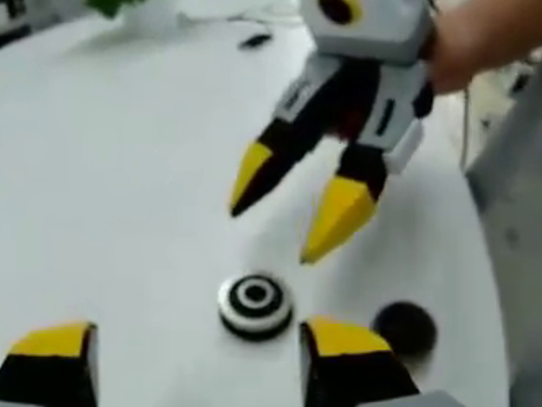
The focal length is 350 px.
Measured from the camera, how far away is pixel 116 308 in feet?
0.63

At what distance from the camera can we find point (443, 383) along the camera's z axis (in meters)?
0.17

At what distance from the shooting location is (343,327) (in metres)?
0.11

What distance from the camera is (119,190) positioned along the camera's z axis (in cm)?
28.0

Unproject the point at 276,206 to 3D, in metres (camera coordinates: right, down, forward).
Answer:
(0.005, 0.003, 0.276)

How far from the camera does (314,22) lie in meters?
0.19

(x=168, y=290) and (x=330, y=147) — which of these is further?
(x=330, y=147)

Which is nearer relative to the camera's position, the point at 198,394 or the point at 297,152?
the point at 198,394

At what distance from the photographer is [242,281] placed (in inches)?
7.77

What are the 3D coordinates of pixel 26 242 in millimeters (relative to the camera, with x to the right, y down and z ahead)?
(-186, 36, 221)

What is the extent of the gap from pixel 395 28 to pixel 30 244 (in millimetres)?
292

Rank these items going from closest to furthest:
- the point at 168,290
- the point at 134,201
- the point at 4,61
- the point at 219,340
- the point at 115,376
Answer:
1. the point at 115,376
2. the point at 219,340
3. the point at 168,290
4. the point at 134,201
5. the point at 4,61

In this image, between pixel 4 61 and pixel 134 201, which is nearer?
pixel 134 201

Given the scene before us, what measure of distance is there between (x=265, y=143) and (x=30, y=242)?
19.4 centimetres

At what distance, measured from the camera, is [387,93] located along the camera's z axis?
0.19 metres

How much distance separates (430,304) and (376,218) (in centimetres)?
8.7

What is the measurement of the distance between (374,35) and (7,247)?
0.982ft

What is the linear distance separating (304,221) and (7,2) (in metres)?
2.83

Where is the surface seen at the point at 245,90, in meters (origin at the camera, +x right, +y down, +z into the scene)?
(-0.032, -0.153, 0.458)

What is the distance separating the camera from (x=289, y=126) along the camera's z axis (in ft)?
0.71

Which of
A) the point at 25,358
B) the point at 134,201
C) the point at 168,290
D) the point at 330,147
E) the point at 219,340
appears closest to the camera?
the point at 25,358

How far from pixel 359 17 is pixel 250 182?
118mm

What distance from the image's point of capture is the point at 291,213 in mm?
273
